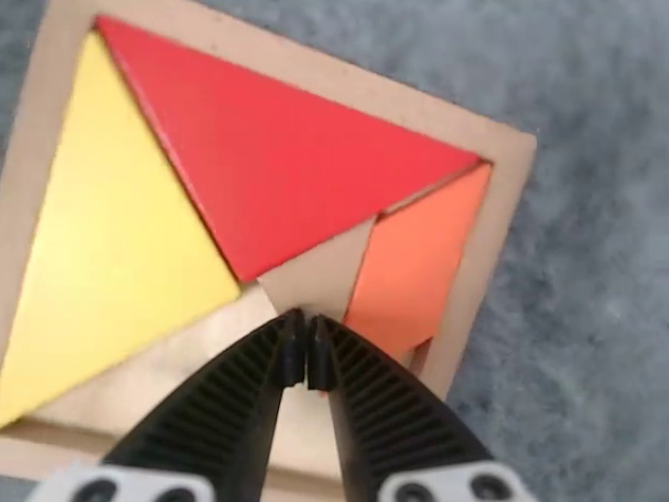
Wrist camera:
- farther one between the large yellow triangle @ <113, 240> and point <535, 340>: point <535, 340>
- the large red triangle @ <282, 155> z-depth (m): 0.130
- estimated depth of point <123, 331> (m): 0.130
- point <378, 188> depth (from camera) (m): 0.135
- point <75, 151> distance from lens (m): 0.122
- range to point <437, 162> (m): 0.137
